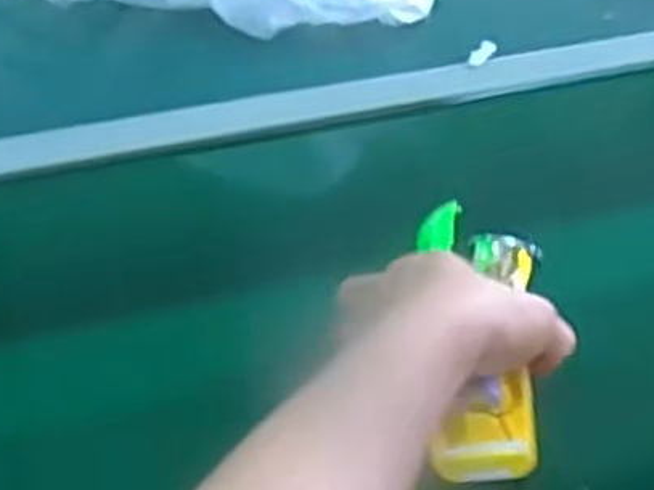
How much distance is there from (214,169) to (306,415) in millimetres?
771

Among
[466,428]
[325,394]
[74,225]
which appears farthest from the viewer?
[74,225]

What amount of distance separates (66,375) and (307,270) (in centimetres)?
27.3

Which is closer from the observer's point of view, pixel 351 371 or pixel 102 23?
pixel 351 371

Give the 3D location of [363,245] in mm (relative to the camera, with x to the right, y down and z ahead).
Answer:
(38, 0, 1079)

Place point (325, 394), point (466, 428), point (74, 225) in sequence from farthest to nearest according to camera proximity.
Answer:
point (74, 225), point (466, 428), point (325, 394)

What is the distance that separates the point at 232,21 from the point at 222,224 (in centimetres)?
26.1

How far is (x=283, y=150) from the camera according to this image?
106.6cm

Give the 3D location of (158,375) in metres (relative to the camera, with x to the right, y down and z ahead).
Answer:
(-0.180, 0.139, 1.128)

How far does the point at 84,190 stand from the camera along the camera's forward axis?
105.2cm

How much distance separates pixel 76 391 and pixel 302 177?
32.6cm

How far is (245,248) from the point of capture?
1105 mm

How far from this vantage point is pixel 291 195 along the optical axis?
1085 millimetres

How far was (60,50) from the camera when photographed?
3.524 ft

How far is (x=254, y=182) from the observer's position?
3.542ft

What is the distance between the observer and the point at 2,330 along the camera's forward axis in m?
1.045

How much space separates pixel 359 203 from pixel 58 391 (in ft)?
1.212

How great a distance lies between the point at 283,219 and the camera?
109.0 cm

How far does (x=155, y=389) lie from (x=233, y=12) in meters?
0.440

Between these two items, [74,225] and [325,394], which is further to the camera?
[74,225]

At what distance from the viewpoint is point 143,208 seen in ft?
3.528

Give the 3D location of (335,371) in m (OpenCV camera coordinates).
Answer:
(0.003, 0.041, 0.346)
